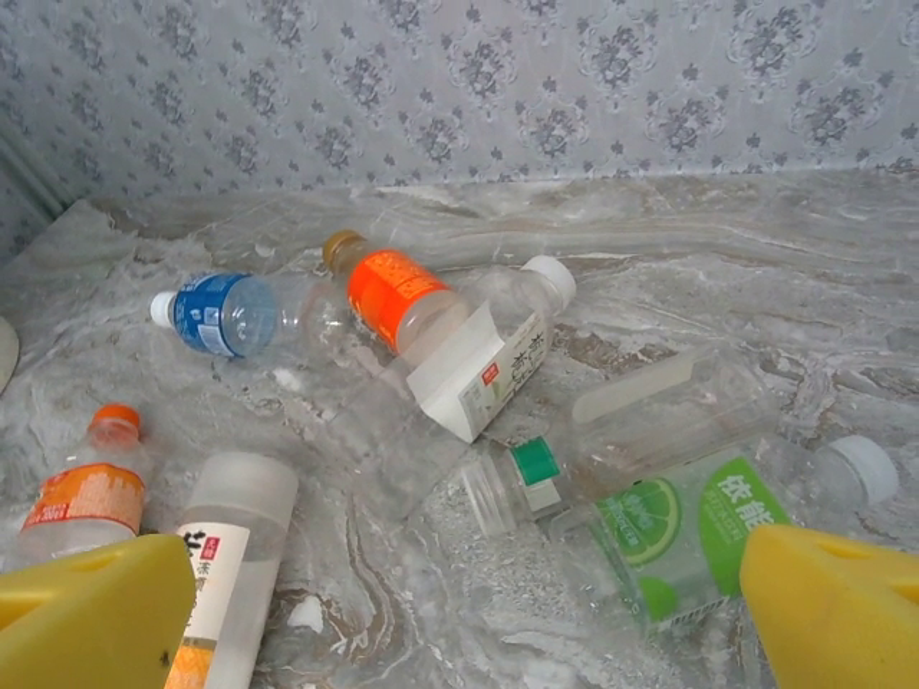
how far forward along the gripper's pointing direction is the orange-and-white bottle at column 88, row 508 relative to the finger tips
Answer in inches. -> 7.2 inches
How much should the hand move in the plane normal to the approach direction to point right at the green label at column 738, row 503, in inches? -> Right 4.8 inches, down 3.8 inches
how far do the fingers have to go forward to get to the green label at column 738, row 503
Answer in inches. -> 4.8 inches
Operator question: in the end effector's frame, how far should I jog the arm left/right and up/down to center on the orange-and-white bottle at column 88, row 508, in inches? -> Left 8.5 inches, down 6.0 inches
